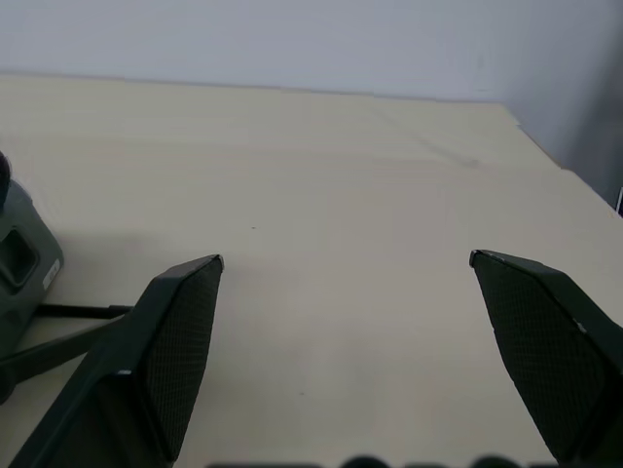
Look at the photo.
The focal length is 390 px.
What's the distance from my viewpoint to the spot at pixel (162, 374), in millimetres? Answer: 65 mm from the camera.
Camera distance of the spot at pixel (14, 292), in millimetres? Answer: I'd say 201 mm.
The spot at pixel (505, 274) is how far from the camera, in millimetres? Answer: 88 mm, roughly.
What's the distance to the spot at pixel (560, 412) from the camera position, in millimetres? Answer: It's about 69 mm away.
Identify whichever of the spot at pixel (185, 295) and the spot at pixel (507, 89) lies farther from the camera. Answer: the spot at pixel (507, 89)
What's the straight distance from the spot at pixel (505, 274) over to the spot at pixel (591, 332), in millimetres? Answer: The distance is about 25 mm.
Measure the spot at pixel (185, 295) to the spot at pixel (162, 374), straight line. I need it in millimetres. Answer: Estimated: 16 mm.
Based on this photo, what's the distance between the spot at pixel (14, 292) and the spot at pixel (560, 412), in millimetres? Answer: 240 mm or so.
